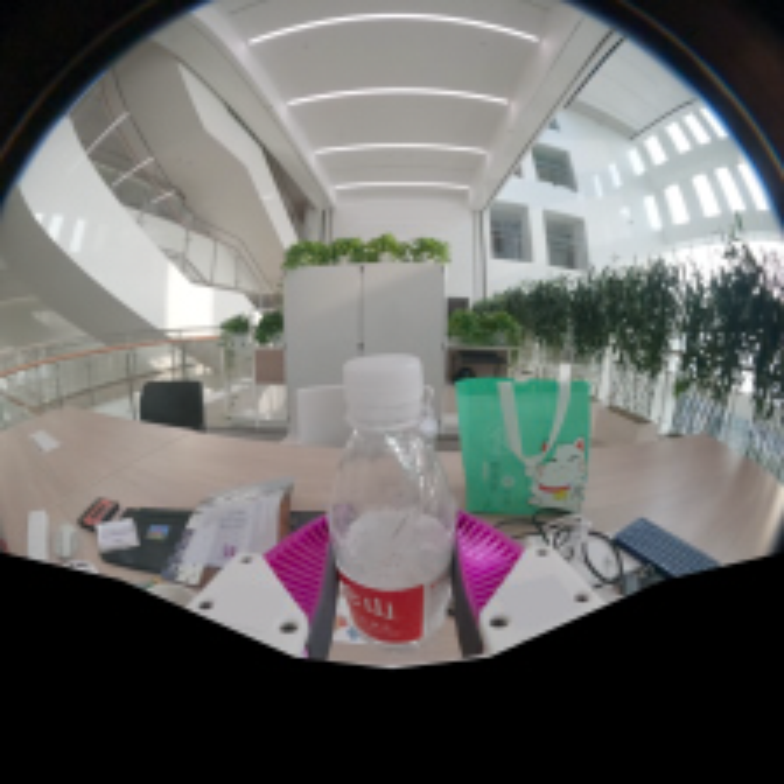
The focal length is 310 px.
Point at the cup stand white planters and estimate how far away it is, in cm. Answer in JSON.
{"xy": [369, 316], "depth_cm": 270.6}
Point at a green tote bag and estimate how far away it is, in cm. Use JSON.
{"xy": [526, 446], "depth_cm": 47.8}
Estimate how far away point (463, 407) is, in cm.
51.8
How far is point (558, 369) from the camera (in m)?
3.622
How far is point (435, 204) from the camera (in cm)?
686.4
